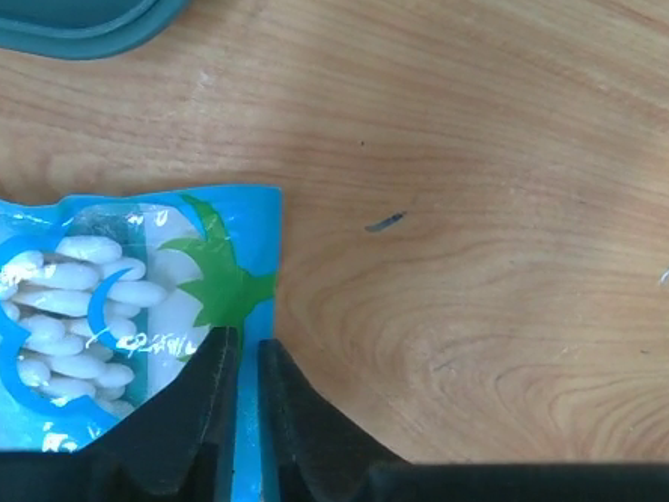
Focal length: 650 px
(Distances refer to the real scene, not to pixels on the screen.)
Measure how far the spot at pixel (3, 323) and the spot at pixel (359, 222) are from each other. Reply in plain English.

Between the spot at pixel (3, 323) and the spot at pixel (359, 222), the distance is 0.081 m.

depth from camera for the spot at pixel (163, 48)
Reply in plain English.

In camera coordinates, the spot at pixel (163, 48) has a depth of 0.133 m.

The spot at pixel (434, 409) is how far from the camera? Reply in plain English.

The spot at pixel (434, 409) lies at roughly 0.156 m from the camera.

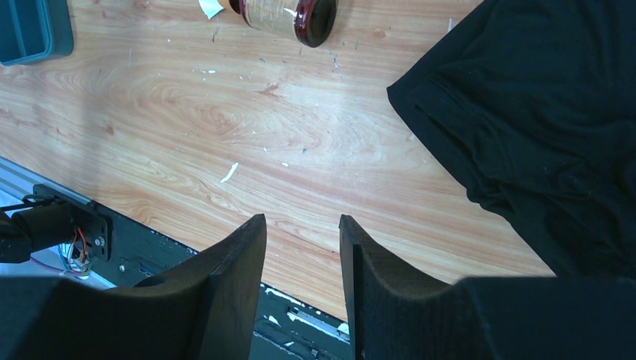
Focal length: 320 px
Measure how far the spot at pixel (462, 197) and the spot at pixel (373, 323) are from each other. Reply in plain English.

Between the spot at pixel (462, 197) and the spot at pixel (373, 323), the distance is 0.208 m.

depth from camera for the spot at pixel (373, 323)
Reply in plain English.

In camera coordinates, the spot at pixel (373, 323) has a depth of 0.063 m.

The spot at pixel (164, 64) is how far from the camera? Reply in plain English.

The spot at pixel (164, 64) lies at roughly 0.360 m from the camera.

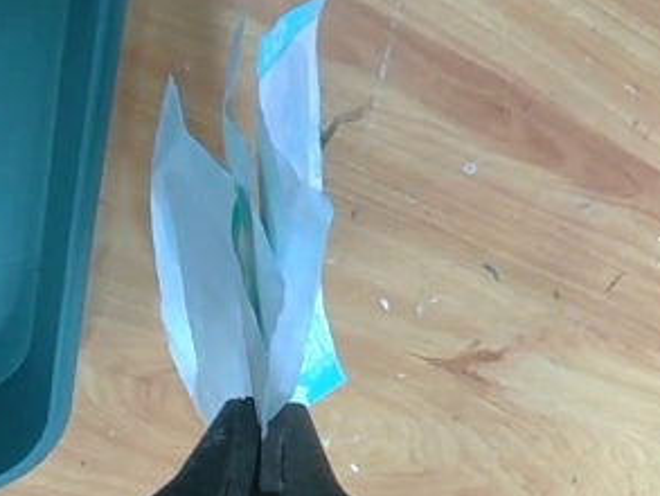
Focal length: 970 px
Measure how far the spot at pixel (129, 271) and the spot at pixel (206, 465) are from each other. Reply in plain English.

Between the spot at pixel (129, 271) and the spot at pixel (206, 465), the distance is 0.112 m.

depth from camera for the spot at pixel (548, 379)
Reply in plain English.

In camera coordinates, the spot at pixel (548, 379) has a depth of 0.283 m.

The spot at pixel (206, 465) is how far from the camera? Reply in plain English.

The spot at pixel (206, 465) lies at roughly 0.113 m from the camera.

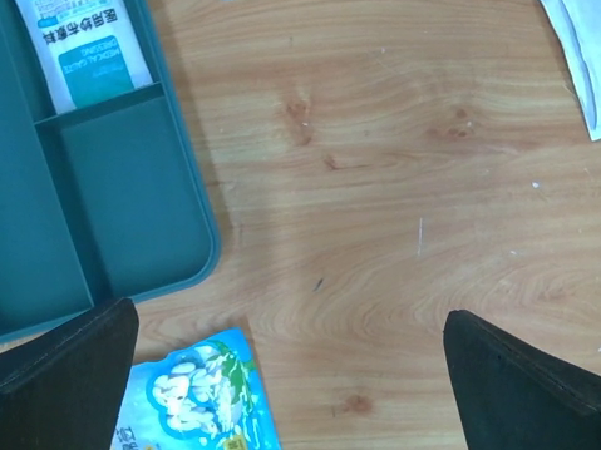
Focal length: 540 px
Measure how far the spot at pixel (123, 366) and the spot at pixel (181, 209) are from each other. Reply in plain English.

Between the spot at pixel (123, 366) and the spot at pixel (181, 209), the distance is 0.182 m.

depth from camera for the spot at pixel (471, 157)
Reply in plain English.

In camera coordinates, the spot at pixel (471, 157) has a depth of 0.309 m.

The spot at pixel (123, 366) is how far from the camera? Reply in plain English.

The spot at pixel (123, 366) lies at roughly 0.137 m from the camera.

